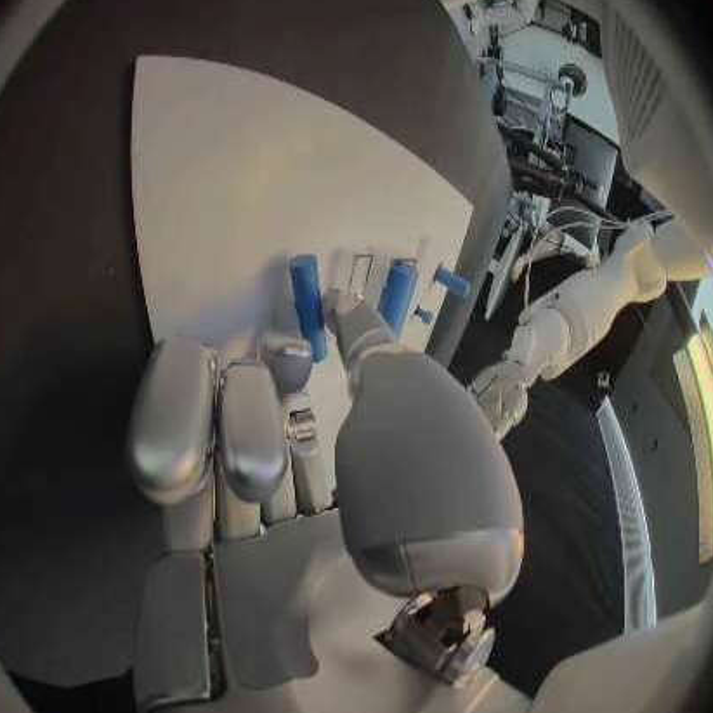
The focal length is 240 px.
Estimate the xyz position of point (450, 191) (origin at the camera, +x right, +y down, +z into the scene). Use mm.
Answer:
(109, -150, 234)

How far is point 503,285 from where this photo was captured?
145.9cm

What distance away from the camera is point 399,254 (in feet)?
0.666

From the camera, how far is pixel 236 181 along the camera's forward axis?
0.081m

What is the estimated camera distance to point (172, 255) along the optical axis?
2.84 inches

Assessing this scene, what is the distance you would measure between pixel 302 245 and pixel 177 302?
7.0 centimetres

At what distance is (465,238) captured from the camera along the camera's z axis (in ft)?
1.123

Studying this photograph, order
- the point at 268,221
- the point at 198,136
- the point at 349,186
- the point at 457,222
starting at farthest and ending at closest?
1. the point at 457,222
2. the point at 349,186
3. the point at 268,221
4. the point at 198,136

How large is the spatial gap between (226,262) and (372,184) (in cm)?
10.3

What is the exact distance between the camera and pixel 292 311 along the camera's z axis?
138mm

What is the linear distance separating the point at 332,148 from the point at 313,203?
0.027m

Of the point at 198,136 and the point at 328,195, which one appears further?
the point at 328,195

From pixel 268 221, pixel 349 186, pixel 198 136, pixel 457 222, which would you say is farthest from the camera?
pixel 457 222

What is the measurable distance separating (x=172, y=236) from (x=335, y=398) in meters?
0.177

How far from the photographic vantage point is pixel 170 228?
6.7 centimetres

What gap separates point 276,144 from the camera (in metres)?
0.086

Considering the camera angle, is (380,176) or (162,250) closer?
(162,250)

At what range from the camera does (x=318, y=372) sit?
0.605ft

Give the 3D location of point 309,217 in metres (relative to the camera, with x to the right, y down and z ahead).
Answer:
(-0.024, -0.061, 0.118)

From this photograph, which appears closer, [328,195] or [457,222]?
[328,195]

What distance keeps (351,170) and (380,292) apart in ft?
0.259

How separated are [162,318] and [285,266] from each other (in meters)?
0.066

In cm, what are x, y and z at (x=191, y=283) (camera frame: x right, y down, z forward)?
(-7.0, -2.7, 8.4)
